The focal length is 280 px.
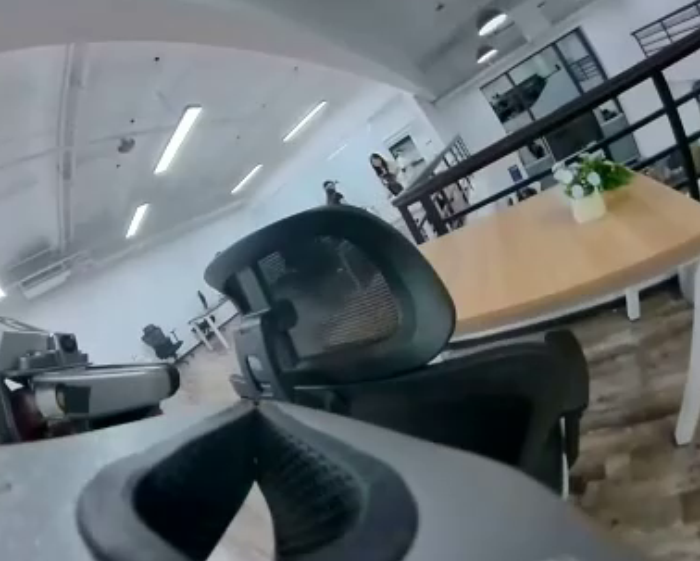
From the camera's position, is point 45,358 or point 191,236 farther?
point 191,236

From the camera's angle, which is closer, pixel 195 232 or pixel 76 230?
pixel 76 230

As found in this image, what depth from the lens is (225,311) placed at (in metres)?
5.832

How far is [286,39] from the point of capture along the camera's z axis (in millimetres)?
1329

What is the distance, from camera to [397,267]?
28.4 centimetres

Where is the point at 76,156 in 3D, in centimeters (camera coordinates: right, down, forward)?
(-347.1, -167.3, 228.8)

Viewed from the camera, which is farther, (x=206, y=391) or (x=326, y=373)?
(x=206, y=391)

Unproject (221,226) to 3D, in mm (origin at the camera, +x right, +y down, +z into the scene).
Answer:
(-3170, -1360, 6380)

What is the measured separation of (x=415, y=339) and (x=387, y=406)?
7.0 cm

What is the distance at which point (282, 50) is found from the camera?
1408 mm

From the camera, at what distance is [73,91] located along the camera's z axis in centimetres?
137.4

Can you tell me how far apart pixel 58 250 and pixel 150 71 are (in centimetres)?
414.5

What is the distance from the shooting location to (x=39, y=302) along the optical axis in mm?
3216

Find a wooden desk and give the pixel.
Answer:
(569,245)

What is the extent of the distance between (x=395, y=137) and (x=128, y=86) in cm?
516.1

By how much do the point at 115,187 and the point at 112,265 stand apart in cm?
187.2

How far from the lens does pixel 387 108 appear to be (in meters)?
5.612

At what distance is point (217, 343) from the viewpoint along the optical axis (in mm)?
5204
